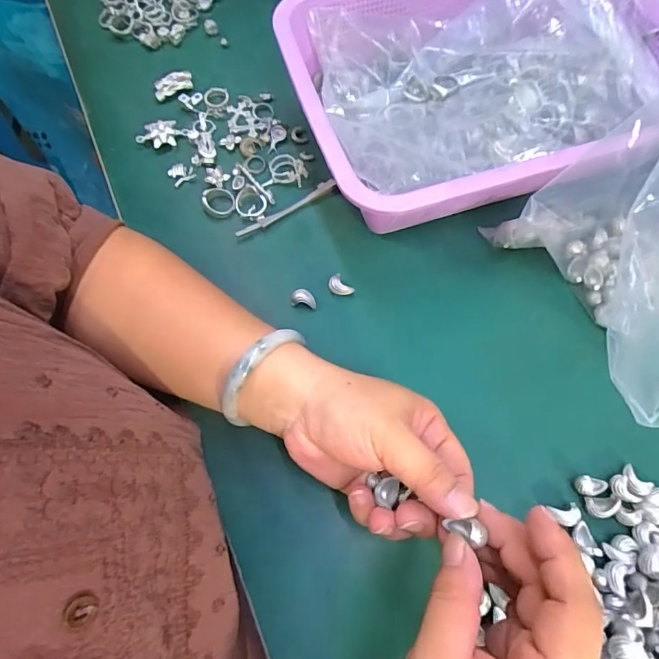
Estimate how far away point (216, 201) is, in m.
0.374
